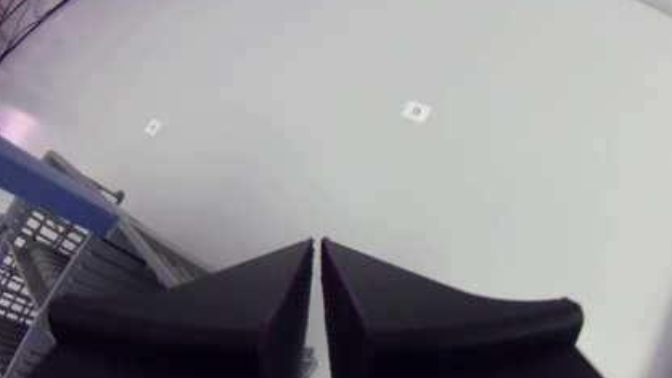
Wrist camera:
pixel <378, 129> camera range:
25.5 cm
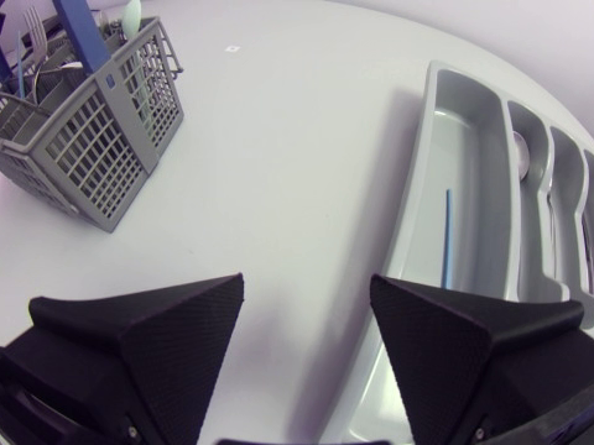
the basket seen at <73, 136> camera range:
13.5 cm
